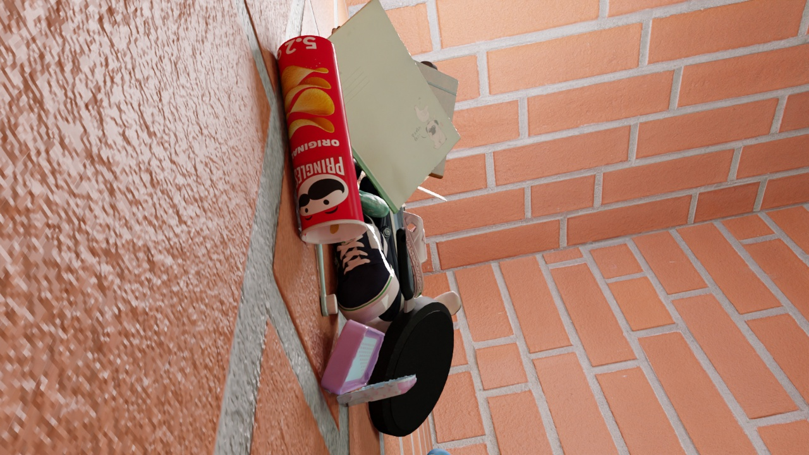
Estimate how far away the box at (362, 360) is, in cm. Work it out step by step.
Opposite edges: (321, 379), (416, 378)
True size across the view ≈ 10.7 cm
Apparent size = √((416 - 321)² + (379 - 378)²) = 95 px
Focal length ≈ 580 px
Depth = focal length · true size / apparent size = 580 · 10.7 / 95 = 65.3 cm
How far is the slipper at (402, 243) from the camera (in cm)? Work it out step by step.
Opposite edges: (361, 173), (416, 298)
True size across the view ≈ 24.3 cm
Apparent size = √((416 - 361)² + (298 - 173)²) = 137 px
Depth = focal length · true size / apparent size = 580 · 24.3 / 137 = 102.9 cm
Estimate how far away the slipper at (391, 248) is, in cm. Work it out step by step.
Opposite edges: (368, 177), (390, 321)
True size across the view ≈ 24.3 cm
Apparent size = √((390 - 368)² + (321 - 177)²) = 146 px
Depth = focal length · true size / apparent size = 580 · 24.3 / 146 = 96.5 cm
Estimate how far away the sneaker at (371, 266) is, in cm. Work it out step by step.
Opposite edges: (364, 216), (380, 323)
True size across the view ≈ 14.5 cm
Apparent size = √((380 - 364)² + (323 - 216)²) = 108 px
Depth = focal length · true size / apparent size = 580 · 14.5 / 108 = 77.9 cm
